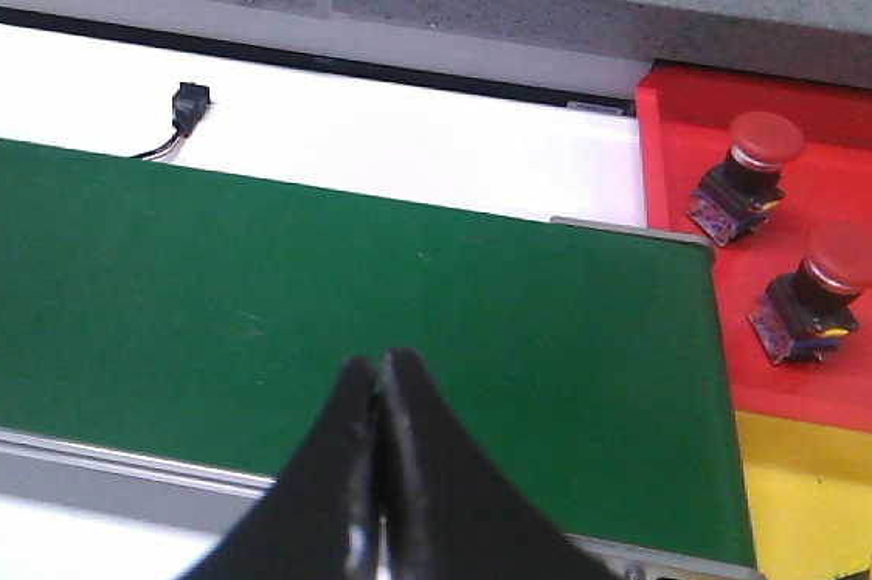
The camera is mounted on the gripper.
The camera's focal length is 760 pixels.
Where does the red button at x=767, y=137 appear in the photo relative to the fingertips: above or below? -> Above.
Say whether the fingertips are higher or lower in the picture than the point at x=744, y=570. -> Higher.
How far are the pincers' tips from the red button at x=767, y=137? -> 14.2 in.
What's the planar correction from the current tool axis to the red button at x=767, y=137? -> 8.0 in to the right, 1.5 in down.
